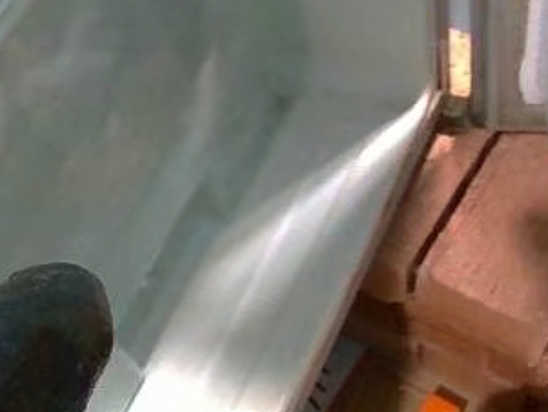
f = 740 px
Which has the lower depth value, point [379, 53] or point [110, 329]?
point [110, 329]
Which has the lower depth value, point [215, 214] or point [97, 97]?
point [97, 97]
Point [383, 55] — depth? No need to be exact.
0.47 meters
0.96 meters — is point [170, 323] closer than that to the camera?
yes
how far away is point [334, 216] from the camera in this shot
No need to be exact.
0.44 meters
